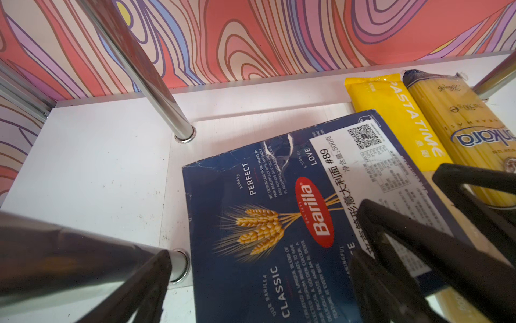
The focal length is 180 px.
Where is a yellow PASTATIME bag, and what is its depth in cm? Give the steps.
Position in the image: (380, 93)
Opposite edges: (368, 77), (425, 171)
Span in pixels = sqrt((425 - 368)^2 + (171 - 77)^2) = 110 px
Actual span ≈ 15.2 cm
Depth = focal length * actual span / span in pixels = 180 * 15.2 / 110 = 24.9 cm
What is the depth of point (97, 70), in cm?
37.0
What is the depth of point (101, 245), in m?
0.10
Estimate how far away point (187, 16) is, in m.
0.32
